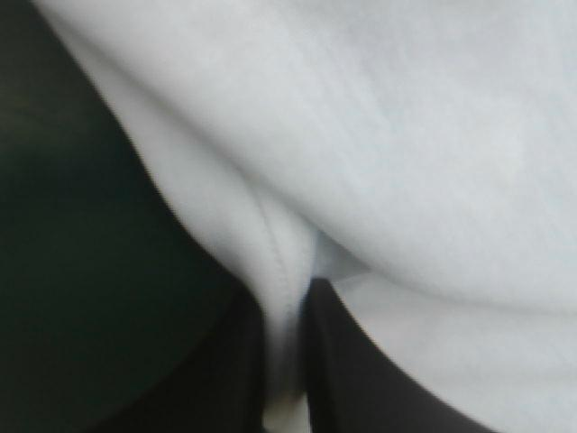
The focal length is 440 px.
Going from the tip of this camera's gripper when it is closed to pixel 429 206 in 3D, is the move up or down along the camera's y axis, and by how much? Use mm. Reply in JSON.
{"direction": "up", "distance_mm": 29}

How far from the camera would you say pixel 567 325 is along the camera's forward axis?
0.435ft

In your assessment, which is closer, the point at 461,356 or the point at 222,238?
the point at 222,238

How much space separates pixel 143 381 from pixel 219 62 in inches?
3.49

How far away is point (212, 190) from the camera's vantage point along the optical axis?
0.308ft

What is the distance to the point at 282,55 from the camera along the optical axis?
8.1cm

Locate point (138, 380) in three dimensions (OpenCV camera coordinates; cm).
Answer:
(-3.9, 5.0, 12.0)

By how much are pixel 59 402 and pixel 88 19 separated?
9.9 centimetres

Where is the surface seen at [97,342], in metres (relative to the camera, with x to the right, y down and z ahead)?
(-0.046, 0.037, 0.112)

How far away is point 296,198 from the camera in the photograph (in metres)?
0.091

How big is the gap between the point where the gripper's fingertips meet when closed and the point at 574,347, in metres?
0.091

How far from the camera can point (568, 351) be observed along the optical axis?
138 mm

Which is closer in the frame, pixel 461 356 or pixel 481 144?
pixel 481 144

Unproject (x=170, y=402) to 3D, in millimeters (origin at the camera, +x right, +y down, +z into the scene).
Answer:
(-17, 30, 65)

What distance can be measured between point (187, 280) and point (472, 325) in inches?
3.18

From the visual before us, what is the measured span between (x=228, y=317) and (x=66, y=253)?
0.039m

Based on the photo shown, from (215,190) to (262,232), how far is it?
13mm

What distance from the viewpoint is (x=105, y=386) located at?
11.9 cm

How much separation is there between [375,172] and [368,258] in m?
0.020

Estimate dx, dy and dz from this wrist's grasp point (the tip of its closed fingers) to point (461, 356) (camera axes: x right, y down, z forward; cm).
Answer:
(5.0, 1.6, 1.2)

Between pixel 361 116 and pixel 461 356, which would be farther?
pixel 461 356

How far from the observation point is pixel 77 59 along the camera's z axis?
0.081 meters

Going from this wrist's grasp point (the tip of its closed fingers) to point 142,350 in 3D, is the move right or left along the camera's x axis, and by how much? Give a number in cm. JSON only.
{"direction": "left", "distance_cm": 3.8}

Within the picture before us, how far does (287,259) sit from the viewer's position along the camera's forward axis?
0.098 m

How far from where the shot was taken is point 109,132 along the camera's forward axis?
0.289 feet
